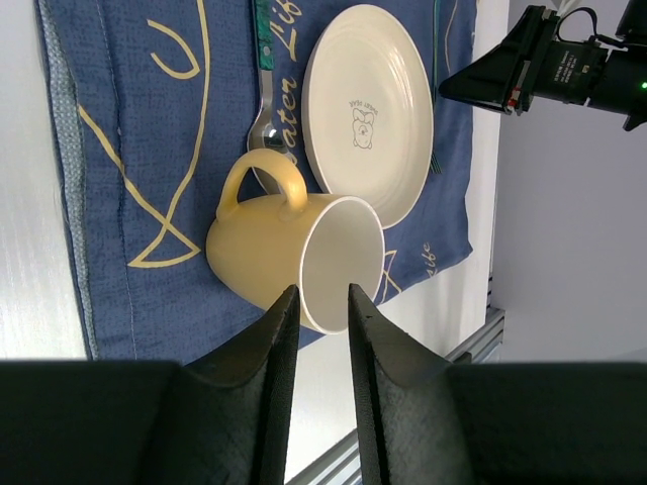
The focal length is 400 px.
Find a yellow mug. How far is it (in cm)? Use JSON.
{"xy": [284, 243], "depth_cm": 20.9}
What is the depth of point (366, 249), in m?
0.26
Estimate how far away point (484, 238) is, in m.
0.69
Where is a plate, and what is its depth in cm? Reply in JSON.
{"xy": [367, 95], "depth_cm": 37.9}
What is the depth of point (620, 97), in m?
0.39
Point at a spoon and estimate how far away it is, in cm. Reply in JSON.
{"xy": [264, 135], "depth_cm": 28.5}
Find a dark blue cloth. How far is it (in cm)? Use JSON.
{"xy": [135, 55], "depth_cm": 21.6}
